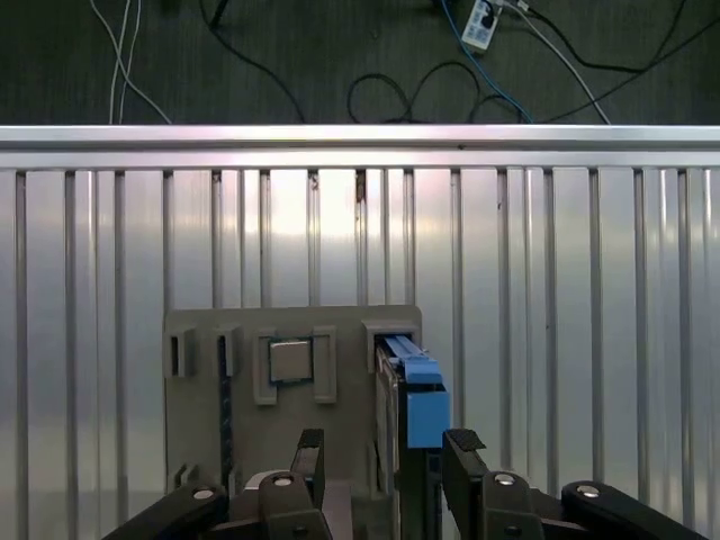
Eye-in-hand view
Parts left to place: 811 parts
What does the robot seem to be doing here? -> It seems to be inserting or removing a blue-ended part at a slot in a grey fixture.
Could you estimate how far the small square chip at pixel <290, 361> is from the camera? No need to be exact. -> 352 mm
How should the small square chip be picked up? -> Gently, by its edges
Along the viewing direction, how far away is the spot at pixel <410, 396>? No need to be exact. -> 211 mm
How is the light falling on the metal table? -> Bright, with glare near the top middle
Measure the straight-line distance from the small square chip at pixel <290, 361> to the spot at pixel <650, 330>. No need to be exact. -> 307 mm
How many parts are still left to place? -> 811 parts
